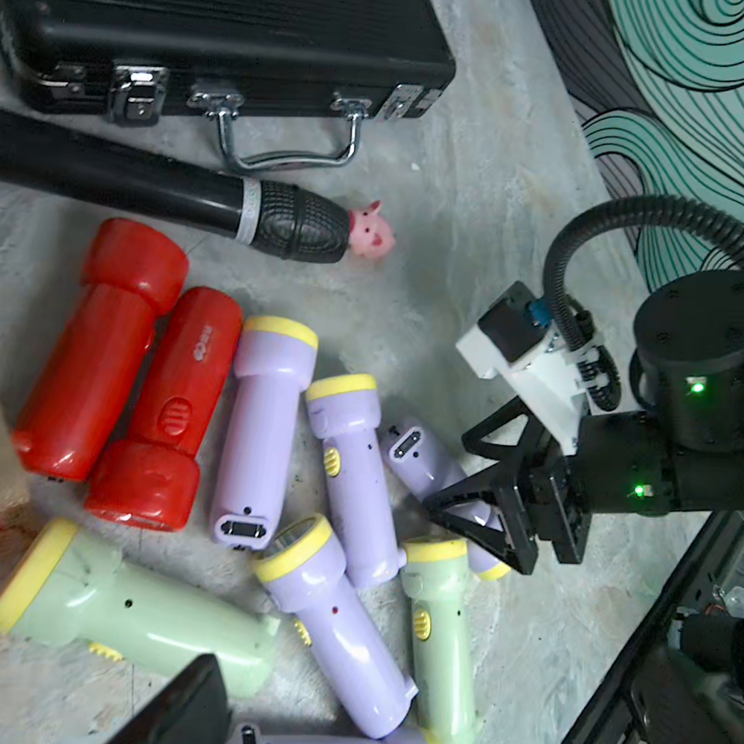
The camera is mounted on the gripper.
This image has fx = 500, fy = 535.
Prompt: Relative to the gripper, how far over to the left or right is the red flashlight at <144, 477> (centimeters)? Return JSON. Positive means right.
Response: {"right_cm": -13.9}

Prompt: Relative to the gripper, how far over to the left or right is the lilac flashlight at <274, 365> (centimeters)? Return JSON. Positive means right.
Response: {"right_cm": -9.3}

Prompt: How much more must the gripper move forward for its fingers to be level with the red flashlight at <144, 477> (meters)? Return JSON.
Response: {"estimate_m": 0.132}

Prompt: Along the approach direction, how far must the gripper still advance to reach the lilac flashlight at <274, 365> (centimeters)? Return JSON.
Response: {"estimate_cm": 19.8}

